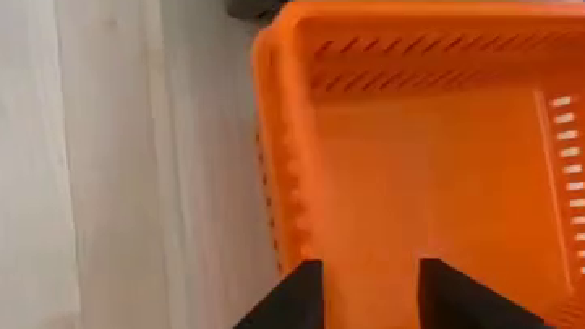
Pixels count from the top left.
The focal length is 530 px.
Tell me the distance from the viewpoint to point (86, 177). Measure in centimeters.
30.9

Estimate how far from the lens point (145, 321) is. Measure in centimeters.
30.9

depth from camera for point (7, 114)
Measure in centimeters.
30.0

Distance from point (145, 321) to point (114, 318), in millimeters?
17

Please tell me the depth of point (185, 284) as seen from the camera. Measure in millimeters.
320

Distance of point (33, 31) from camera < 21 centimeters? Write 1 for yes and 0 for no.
0

